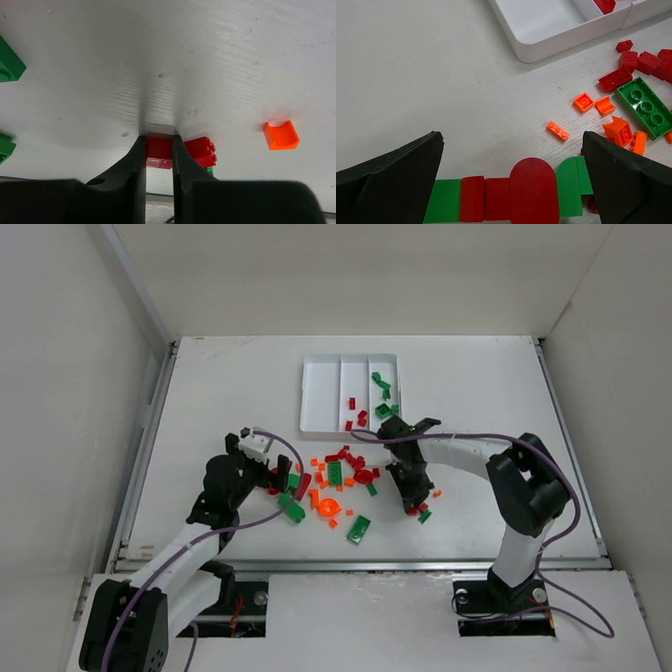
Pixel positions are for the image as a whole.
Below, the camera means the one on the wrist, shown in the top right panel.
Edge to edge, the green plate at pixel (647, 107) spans 3.3 cm.
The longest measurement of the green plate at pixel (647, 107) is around 6.3 cm.
